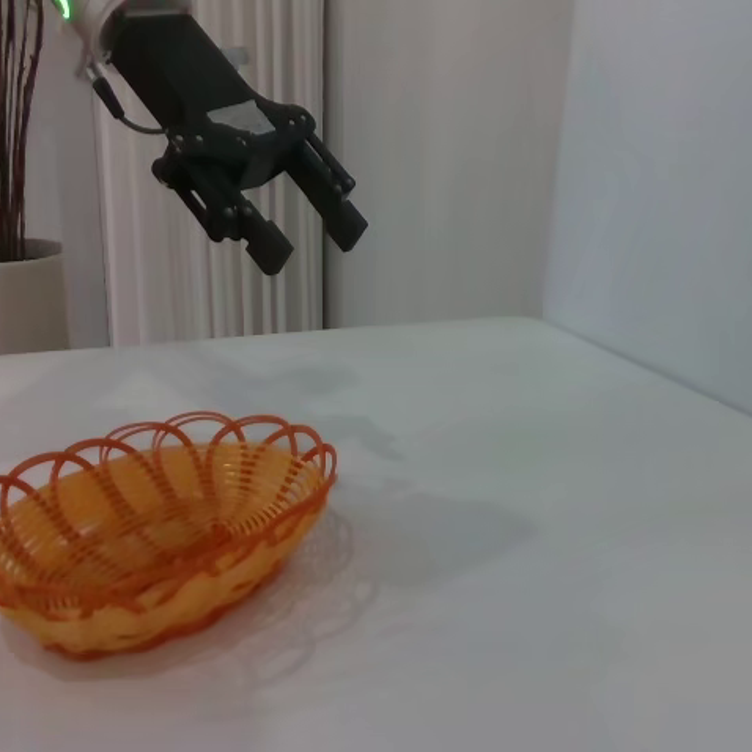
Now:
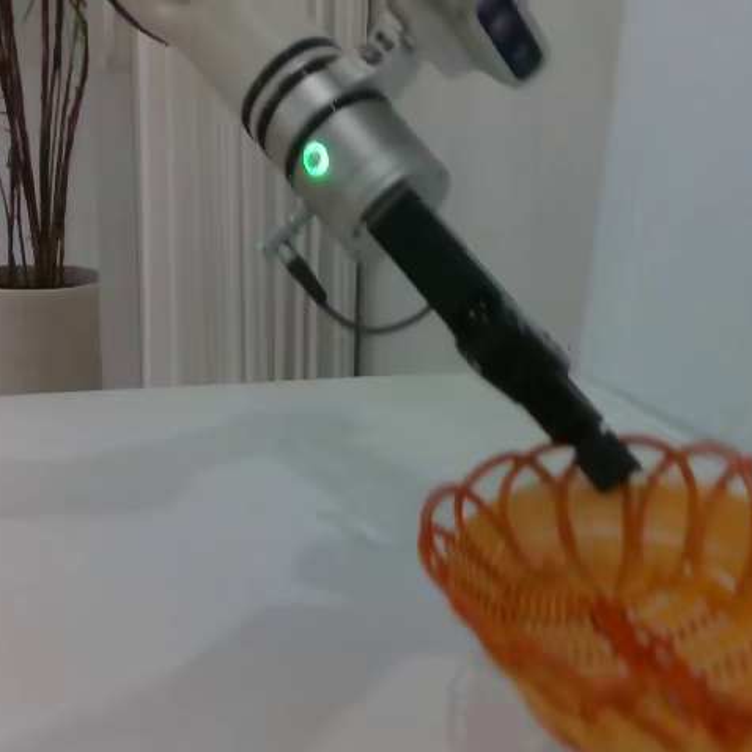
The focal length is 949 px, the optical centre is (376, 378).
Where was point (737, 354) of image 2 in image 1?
[690, 289]
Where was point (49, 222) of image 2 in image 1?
[8, 194]
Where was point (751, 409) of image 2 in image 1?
[704, 341]
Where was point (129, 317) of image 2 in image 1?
[95, 285]
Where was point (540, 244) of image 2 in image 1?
[501, 196]
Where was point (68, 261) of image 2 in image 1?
[29, 234]
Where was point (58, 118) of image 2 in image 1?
[14, 88]
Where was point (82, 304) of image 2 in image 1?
[45, 275]
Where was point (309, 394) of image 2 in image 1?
[279, 344]
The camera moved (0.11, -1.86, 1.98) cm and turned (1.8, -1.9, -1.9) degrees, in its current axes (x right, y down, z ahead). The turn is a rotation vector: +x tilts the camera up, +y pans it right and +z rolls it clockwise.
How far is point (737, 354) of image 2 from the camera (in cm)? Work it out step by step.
In image 1: (690, 289)
Lens distortion: small
Without the rotation = (690, 289) rotated by (-1.8, 1.9, 1.9) degrees = (727, 329)
Parallax in y = 329 - 354 = -25 px
Pixels from centre = 329 - 378 = -49 px
Depth = (focal length * move down - pixels from centre * move ahead) / parallax = (949 * (-1.86) - (-49) * 1.98) / (-25) = (-1765.14 - (-97.02)) / (-25) = -1668.12 / (-25) = 66.7 cm
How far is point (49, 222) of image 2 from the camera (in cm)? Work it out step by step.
In image 1: (8, 194)
Lens distortion: small
Without the rotation = (8, 194) rotated by (-1.8, 1.9, 1.9) degrees = (51, 215)
Parallax in y = 215 - 222 = -7 px, too small to triangulate
Depth by eye: about 209.2 cm
